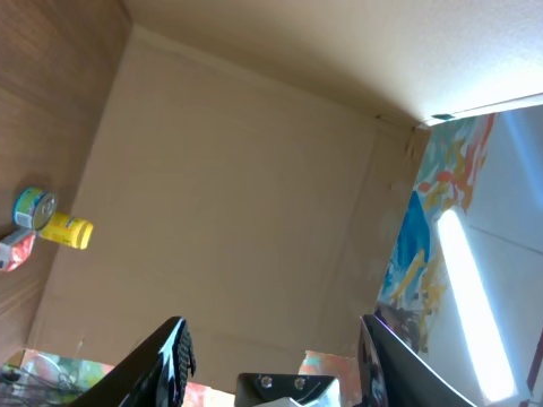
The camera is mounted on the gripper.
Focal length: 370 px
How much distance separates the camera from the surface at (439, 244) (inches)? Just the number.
107.8
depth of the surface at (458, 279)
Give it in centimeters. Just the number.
219.1
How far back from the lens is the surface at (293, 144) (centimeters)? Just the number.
89.6
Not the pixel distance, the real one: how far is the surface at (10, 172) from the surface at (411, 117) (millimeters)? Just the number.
794
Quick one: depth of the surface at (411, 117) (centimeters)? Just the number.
85.0
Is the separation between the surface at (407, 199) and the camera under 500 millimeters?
nope
